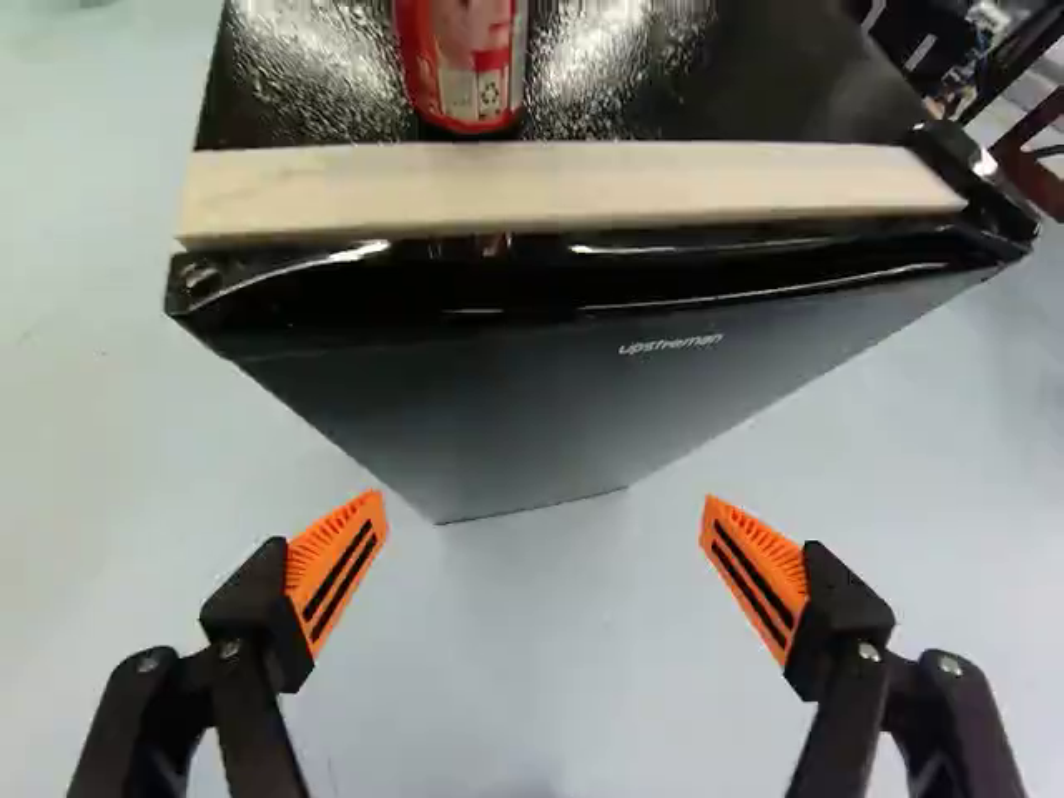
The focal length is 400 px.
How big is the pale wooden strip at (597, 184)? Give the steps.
Actual size ≈ 42.5 cm
Endpoints: (182, 199), (933, 173)
Size in the image = √((933 - 182)² + (199 - 173)²) = 751 px
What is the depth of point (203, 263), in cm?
17.9
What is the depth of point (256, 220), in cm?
17.6
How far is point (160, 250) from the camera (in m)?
1.04
